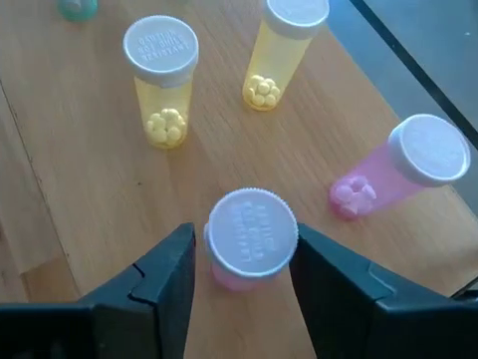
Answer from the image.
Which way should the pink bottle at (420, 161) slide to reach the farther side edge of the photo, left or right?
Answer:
left
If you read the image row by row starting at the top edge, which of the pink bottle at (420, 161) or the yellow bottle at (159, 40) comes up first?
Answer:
the yellow bottle
